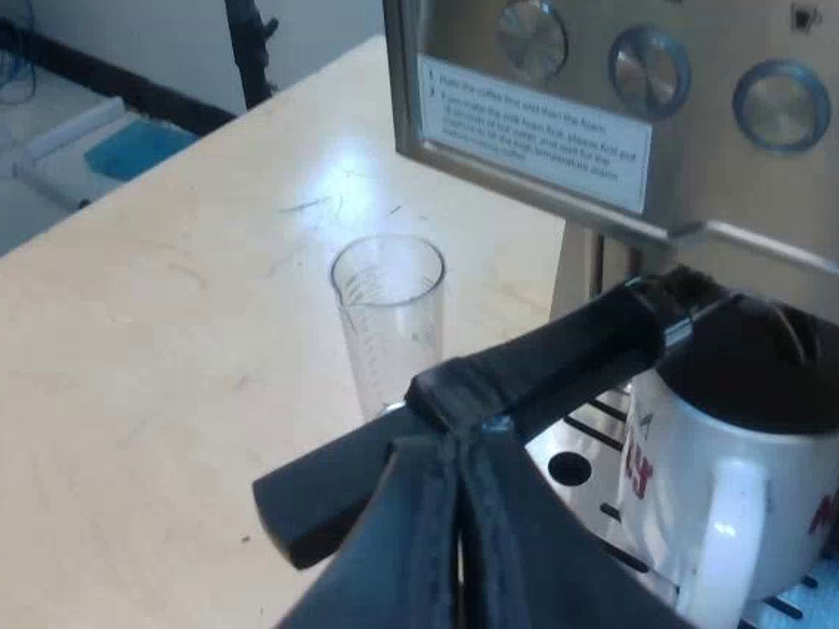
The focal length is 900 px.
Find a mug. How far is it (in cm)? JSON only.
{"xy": [748, 440], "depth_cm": 28.2}
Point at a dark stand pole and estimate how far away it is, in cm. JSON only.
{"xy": [248, 31], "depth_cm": 116.5}
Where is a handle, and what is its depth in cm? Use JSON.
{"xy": [715, 588], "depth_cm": 27.0}
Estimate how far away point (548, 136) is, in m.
0.227
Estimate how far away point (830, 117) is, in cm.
18.2
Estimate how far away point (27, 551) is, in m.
0.433
